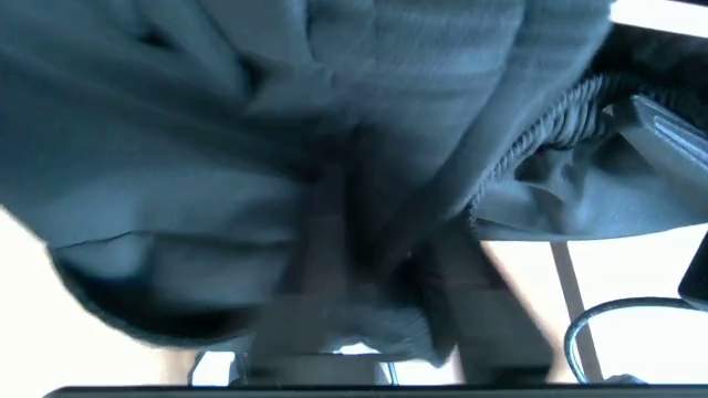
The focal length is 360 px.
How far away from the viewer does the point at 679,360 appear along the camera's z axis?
1.151 metres
